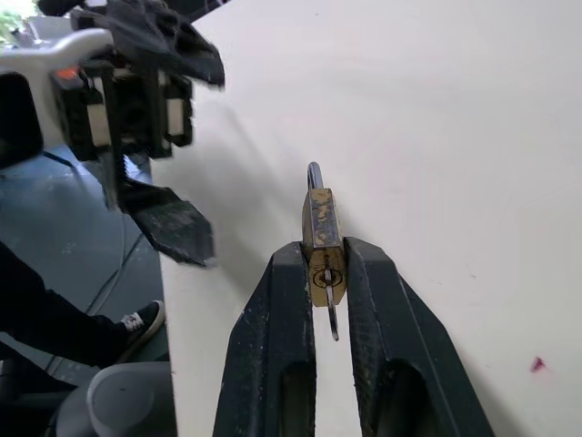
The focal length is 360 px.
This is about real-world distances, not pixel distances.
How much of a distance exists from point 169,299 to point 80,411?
197 mm

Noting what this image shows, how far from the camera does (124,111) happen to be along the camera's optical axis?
6.32 inches

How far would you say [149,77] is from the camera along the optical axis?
0.15 m

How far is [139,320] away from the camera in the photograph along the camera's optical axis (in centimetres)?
103.8

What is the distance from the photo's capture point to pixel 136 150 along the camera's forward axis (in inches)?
6.96

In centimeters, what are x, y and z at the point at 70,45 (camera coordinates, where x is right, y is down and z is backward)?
(-8.9, -7.1, -14.7)

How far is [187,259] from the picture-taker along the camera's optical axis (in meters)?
0.14

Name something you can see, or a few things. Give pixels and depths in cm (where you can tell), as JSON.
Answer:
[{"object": "brass padlock", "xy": [323, 238], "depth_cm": 9.5}, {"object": "thin silvery key", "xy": [332, 320]}]

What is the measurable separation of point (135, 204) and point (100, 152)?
0.03m

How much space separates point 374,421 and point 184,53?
14.2 cm

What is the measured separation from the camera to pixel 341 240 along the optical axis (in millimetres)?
96

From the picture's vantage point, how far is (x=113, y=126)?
0.516ft

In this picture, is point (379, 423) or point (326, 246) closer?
point (379, 423)

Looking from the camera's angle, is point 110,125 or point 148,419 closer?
point 110,125

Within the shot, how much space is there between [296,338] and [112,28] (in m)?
0.15

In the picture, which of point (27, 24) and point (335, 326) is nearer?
point (335, 326)

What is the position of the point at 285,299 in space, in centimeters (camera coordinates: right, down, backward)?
(0.0, 1.6, -7.0)

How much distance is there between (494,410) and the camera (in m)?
0.13
